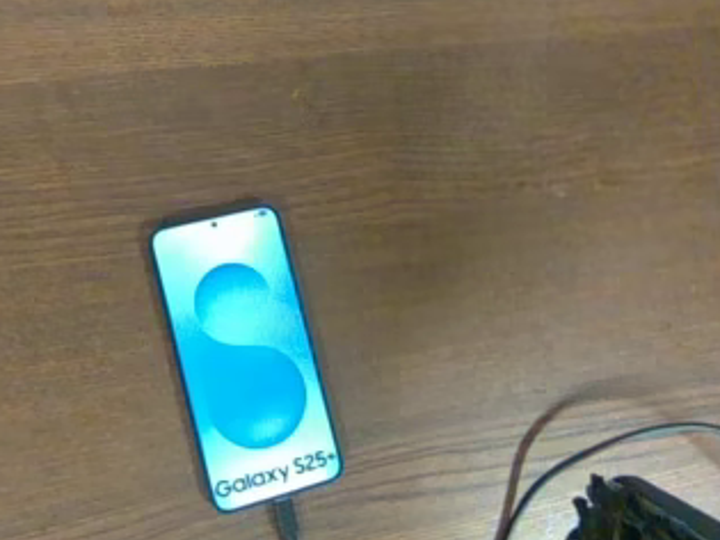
Prompt: Width across the phone at (220, 255), please.
A. 0.112 meters
B. 0.074 meters
Response: B

Prompt: How long is the phone at (220, 255) at its longest point?
A. 0.072 meters
B. 0.156 meters
Response: B

